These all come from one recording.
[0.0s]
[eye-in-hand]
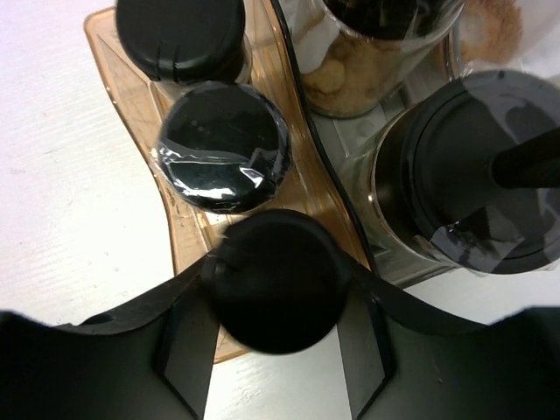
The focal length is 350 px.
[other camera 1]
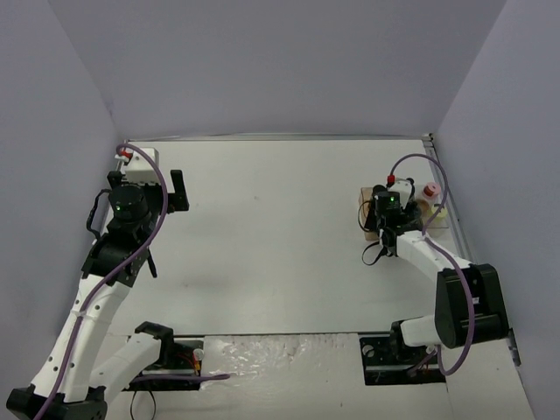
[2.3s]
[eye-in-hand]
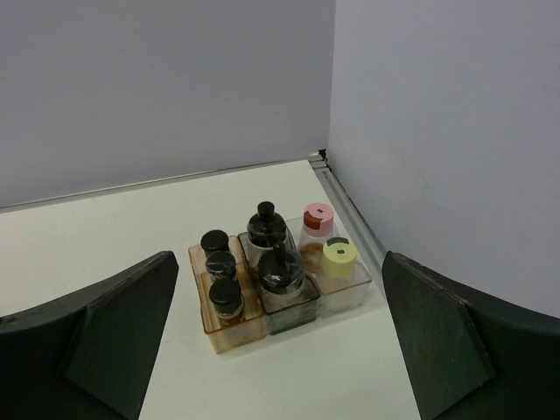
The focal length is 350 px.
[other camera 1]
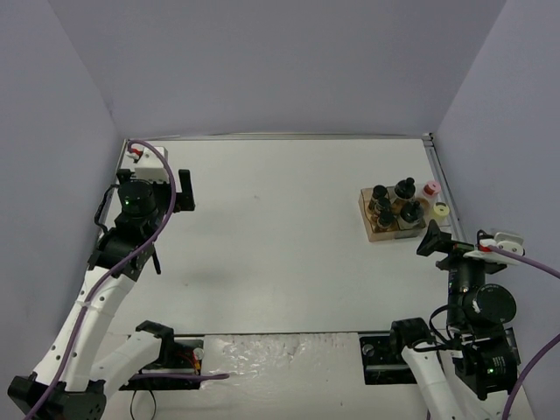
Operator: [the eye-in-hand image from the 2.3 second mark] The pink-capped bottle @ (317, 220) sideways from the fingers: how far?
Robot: 5.8 centimeters right.
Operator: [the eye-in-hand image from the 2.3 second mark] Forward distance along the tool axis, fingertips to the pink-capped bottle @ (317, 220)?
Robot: About 24.1 centimeters.
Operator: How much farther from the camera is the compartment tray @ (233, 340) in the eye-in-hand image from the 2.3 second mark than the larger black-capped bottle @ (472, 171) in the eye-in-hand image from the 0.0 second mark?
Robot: 37.6 centimeters.
